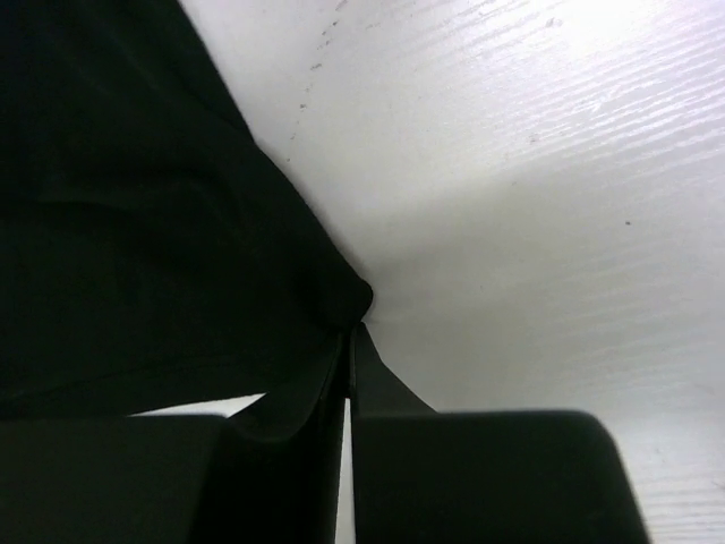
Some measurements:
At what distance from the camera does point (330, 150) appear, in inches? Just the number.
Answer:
5.3
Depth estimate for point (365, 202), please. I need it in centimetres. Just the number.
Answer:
13.7
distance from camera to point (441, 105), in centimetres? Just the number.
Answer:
12.0
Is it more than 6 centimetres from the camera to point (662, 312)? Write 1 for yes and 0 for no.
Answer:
1
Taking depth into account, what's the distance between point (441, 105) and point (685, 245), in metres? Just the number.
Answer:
0.072
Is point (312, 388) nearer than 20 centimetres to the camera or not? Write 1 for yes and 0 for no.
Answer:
1
